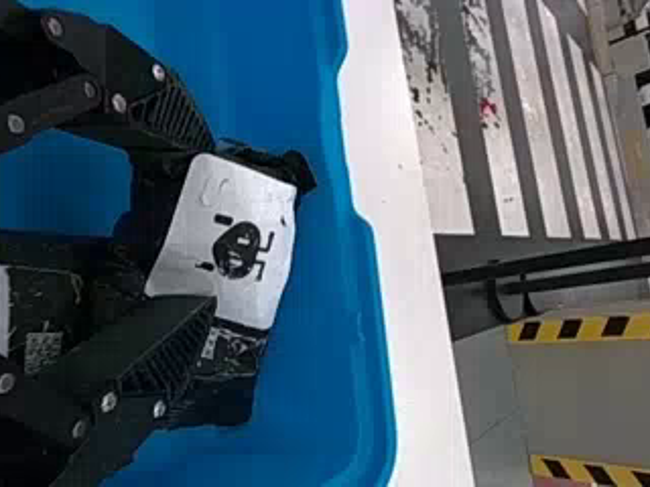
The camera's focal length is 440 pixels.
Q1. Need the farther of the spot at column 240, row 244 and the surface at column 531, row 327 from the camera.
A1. The surface at column 531, row 327.

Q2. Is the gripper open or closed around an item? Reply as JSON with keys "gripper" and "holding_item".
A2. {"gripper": "closed", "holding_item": true}

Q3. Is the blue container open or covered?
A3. The blue container is open at the top.

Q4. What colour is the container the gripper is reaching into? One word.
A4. Blue

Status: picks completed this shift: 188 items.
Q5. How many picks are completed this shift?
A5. The status message reports 188 items picked this shift.

